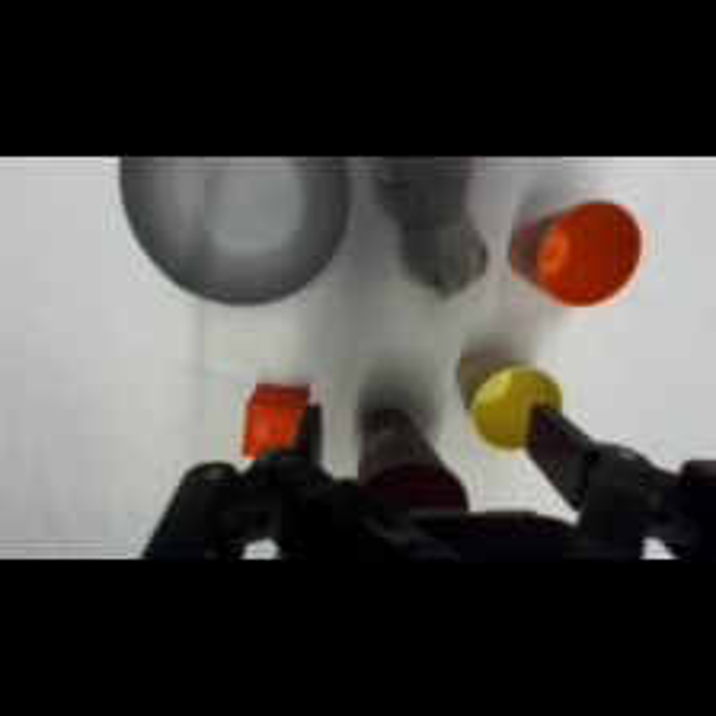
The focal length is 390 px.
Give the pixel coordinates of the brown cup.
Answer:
[407, 465]

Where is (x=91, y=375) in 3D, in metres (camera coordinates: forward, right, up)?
(0.397, -0.276, -0.013)

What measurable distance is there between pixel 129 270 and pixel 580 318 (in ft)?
1.477

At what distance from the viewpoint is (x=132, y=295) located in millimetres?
377

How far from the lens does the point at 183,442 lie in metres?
0.422

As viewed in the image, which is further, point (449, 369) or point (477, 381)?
point (449, 369)

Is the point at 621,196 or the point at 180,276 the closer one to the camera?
the point at 180,276

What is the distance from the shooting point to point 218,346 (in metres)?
0.394

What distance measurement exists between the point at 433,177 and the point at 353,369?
0.643ft

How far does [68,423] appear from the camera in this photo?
41.1 centimetres

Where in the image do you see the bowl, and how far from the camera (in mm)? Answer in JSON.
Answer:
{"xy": [234, 225], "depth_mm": 357}

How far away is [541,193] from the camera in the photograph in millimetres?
365

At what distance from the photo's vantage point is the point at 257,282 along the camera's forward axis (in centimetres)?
34.2

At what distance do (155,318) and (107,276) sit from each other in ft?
0.186

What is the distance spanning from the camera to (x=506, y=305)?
0.392 m

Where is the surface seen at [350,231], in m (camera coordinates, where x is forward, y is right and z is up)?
(0.368, -0.009, 0.125)

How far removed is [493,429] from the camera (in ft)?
1.224

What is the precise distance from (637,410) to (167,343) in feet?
1.668

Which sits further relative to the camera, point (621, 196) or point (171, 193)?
point (621, 196)
